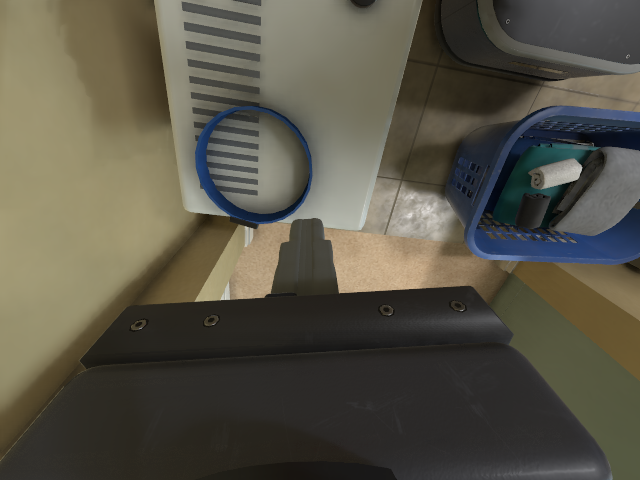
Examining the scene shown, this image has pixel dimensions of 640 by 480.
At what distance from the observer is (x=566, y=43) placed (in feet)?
1.547

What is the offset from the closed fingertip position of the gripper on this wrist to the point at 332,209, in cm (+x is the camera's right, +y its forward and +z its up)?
(2.5, 16.2, 3.5)

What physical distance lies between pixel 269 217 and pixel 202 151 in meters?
0.105

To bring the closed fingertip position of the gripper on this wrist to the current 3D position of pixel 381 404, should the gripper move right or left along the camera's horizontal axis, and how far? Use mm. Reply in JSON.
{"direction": "right", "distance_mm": 20}

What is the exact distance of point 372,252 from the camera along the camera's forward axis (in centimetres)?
99.8

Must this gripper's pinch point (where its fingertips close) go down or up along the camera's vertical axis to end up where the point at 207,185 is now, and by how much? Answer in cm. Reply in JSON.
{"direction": "up", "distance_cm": 5.8}

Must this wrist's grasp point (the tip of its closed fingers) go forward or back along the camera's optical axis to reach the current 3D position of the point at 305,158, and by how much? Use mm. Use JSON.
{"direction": "forward", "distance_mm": 128}

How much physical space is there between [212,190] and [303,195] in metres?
0.109

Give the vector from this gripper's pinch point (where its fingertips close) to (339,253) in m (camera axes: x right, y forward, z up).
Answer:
(0.088, 0.831, -0.061)

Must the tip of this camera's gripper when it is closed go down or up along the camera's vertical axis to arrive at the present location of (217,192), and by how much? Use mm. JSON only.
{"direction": "up", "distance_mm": 53}

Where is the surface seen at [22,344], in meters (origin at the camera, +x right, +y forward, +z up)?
(-0.315, 0.258, -0.110)

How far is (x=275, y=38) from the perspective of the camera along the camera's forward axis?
0.771 feet

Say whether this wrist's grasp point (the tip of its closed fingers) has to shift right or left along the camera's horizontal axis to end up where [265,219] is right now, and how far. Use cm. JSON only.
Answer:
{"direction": "left", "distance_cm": 6.1}

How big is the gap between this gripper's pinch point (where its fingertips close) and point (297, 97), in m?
0.176

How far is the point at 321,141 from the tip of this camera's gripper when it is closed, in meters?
0.162

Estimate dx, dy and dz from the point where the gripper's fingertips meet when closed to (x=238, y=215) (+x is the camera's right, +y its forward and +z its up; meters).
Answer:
(-0.093, 0.139, 0.025)

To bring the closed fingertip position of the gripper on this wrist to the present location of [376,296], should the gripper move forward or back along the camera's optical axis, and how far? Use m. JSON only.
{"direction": "back", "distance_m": 0.088}

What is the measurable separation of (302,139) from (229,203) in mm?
126

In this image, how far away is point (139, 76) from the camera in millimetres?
389

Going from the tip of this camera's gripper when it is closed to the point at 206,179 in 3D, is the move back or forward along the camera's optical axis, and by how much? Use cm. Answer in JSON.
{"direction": "forward", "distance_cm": 12.3}
